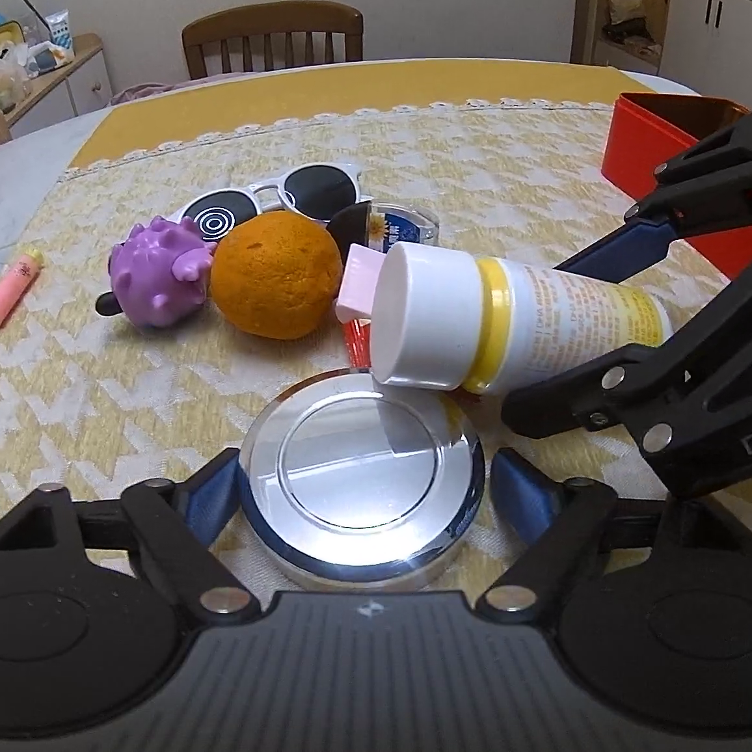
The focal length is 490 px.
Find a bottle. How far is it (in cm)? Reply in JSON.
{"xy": [487, 324], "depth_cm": 13.6}
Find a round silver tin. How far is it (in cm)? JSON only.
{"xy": [360, 477], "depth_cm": 13.6}
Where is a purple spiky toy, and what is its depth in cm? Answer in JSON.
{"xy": [162, 268], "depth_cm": 19.4}
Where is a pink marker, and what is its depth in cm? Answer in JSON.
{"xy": [13, 283], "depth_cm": 23.8}
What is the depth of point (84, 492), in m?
0.16
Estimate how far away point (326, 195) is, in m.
0.28
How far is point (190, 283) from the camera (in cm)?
20.0
